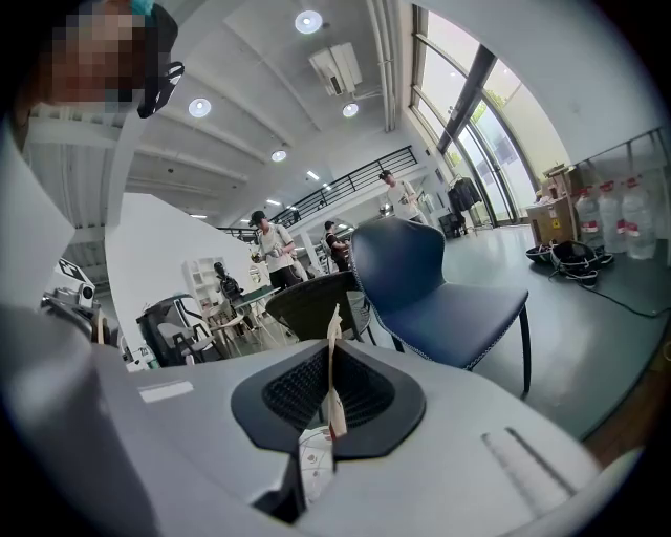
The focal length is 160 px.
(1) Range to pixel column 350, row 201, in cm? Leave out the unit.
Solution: 539.4
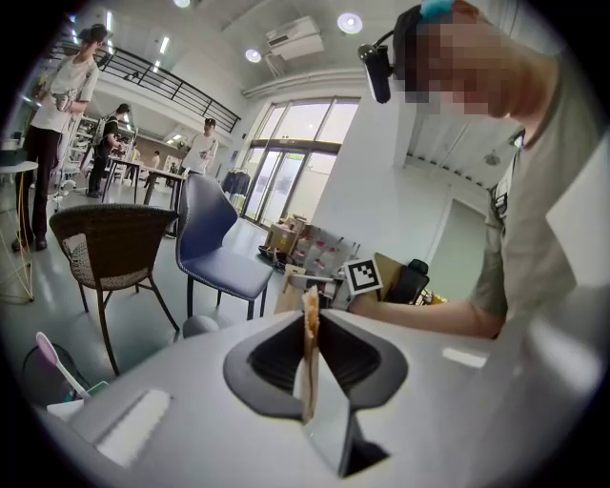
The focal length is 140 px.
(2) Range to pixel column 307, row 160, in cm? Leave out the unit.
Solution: 336.2
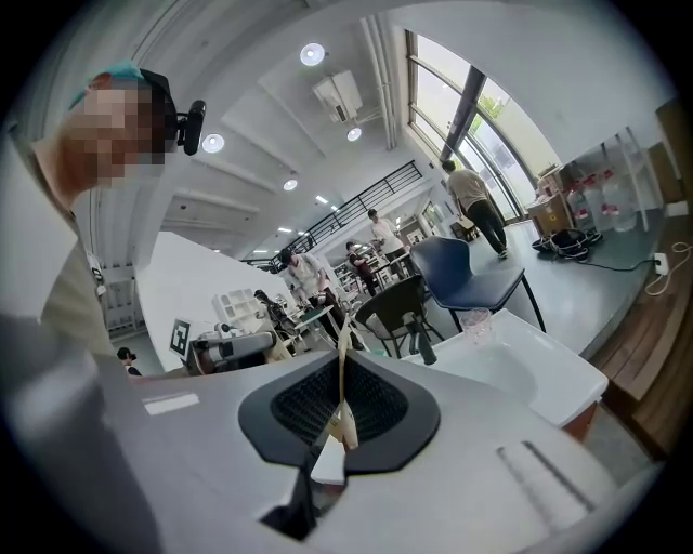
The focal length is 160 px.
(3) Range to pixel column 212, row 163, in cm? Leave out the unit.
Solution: 347.9
